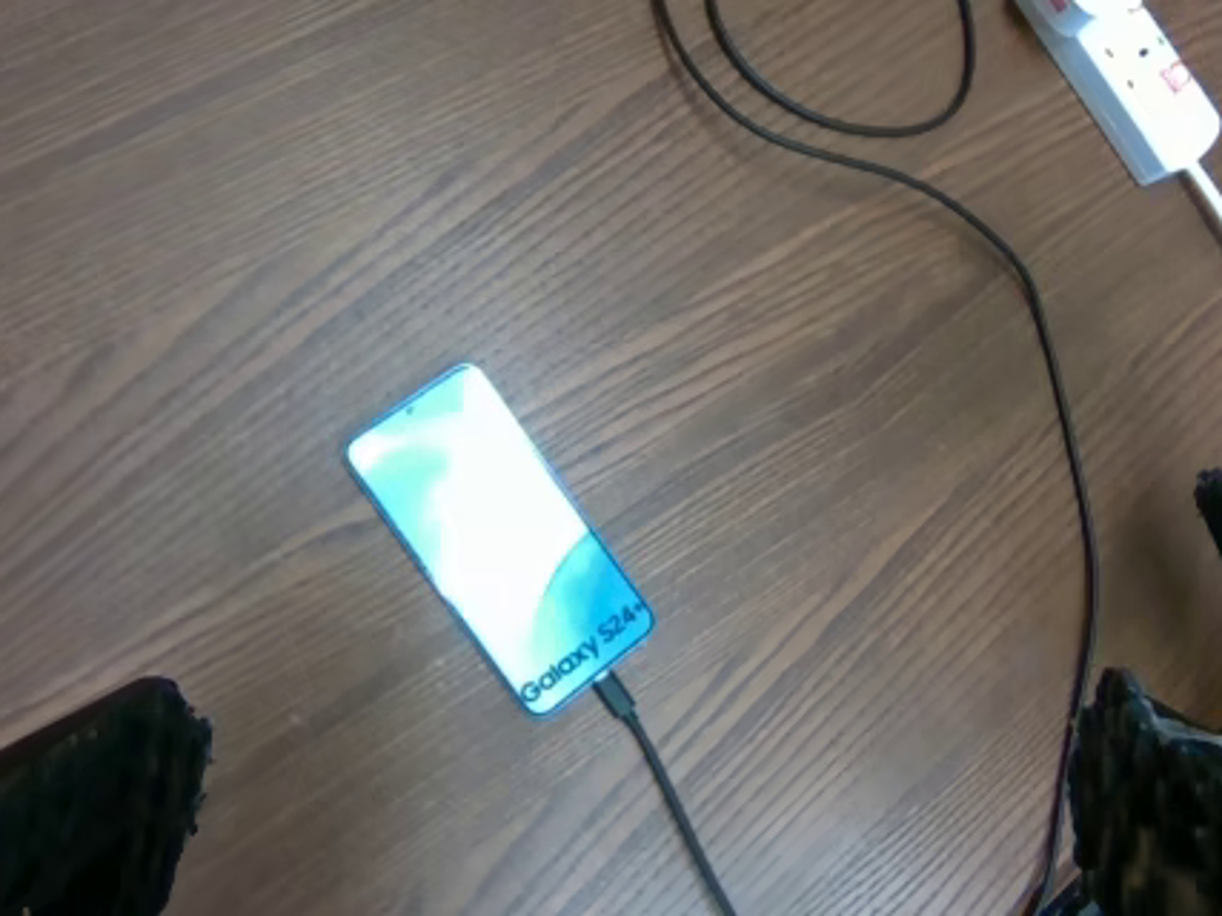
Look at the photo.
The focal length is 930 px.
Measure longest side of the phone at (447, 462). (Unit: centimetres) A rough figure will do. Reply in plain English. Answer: Lengthwise, the phone at (447, 462) comes in at around 16 centimetres.
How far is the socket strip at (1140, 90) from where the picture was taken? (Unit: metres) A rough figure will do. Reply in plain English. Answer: The socket strip at (1140, 90) has a depth from the camera of 0.56 metres.
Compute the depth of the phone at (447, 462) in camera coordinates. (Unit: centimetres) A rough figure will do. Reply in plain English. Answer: From the viewpoint of this photo, the phone at (447, 462) is 44 centimetres away.
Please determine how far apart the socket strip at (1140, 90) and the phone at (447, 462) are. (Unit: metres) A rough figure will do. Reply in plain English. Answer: Taking depth into account, the socket strip at (1140, 90) and the phone at (447, 462) are 0.46 metres apart.
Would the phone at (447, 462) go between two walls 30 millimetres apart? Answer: No
